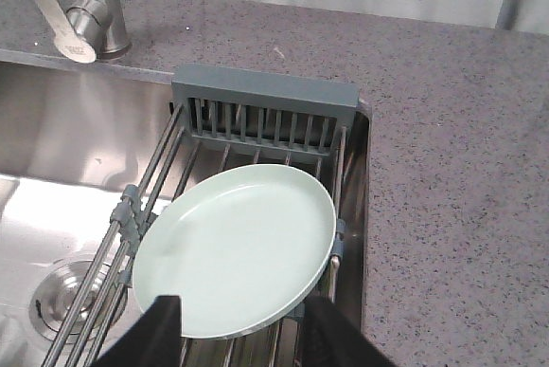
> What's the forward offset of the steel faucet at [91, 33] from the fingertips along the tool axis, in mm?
364 millimeters
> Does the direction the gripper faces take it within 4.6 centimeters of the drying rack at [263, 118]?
Yes
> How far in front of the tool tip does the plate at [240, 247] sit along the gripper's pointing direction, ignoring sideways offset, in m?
0.244 meters
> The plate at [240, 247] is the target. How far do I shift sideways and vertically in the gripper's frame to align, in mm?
Left 2 millimeters, then down 96 millimeters
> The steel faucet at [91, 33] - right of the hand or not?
No
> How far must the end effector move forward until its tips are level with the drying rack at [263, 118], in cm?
36.7 centimeters
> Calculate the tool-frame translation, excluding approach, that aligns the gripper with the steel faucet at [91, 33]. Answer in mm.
Left 139 millimeters, then up 66 millimeters
